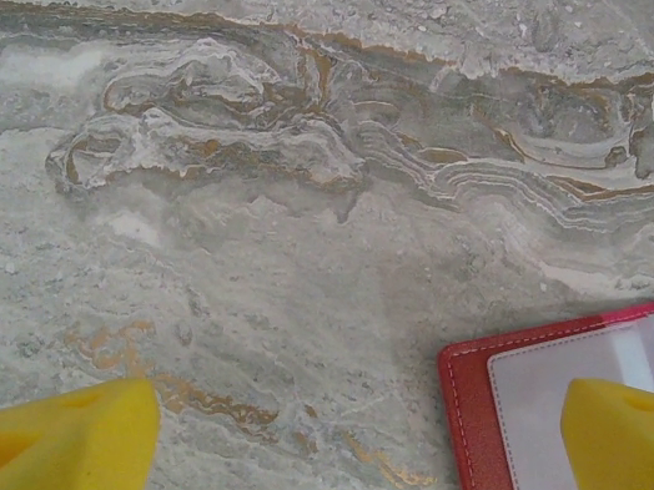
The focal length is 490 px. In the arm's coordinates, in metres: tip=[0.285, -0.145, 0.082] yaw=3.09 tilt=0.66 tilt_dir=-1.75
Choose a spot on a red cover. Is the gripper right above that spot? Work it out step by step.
Red cover: at (487, 484)
Spot straight below the gripper: (339, 373)
Offset right in the picture ≈ 0.048 m
Offset up in the picture ≈ -0.035 m
Picture right, in the arm's axes = (cos(yaw), sin(yaw)) = (cos(3.09), sin(3.09)) = (-0.999, 0.052)
Picture up, in the arm's axes = (-sin(yaw), cos(yaw)) = (-0.052, -0.999)
Move = offset right · picture right + offset up · picture up = 0.048 · (-0.999, 0.052) + (-0.035) · (-0.052, -0.999) = (-0.046, 0.037) m
Goal = tip + move = (0.285, -0.145) + (-0.046, 0.037) = (0.239, -0.108) m
Distance to move = √((-0.046)² + 0.037²) = 0.059 m
Lined up (within 0.02 m)? 0.059 ≥ 0.02, so no
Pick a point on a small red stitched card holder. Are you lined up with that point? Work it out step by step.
Small red stitched card holder: at (506, 380)
Spot straight below the gripper: (339, 373)
Offset right in the picture ≈ 0.055 m
Offset up in the picture ≈ -0.003 m
Picture right, in the arm's axes = (cos(yaw), sin(yaw)) = (cos(3.09), sin(3.09)) = (-0.999, 0.052)
Picture up, in the arm's axes = (-sin(yaw), cos(yaw)) = (-0.052, -0.999)
Move = offset right · picture right + offset up · picture up = 0.055 · (-0.999, 0.052) + (-0.003) · (-0.052, -0.999) = (-0.055, 0.006) m
Goal = tip + move = (0.285, -0.145) + (-0.055, 0.006) = (0.230, -0.139) m
Distance to move = √((-0.055)² + 0.006²) = 0.055 m
Lined up (within 0.02 m)? 0.055 ≥ 0.02, so no
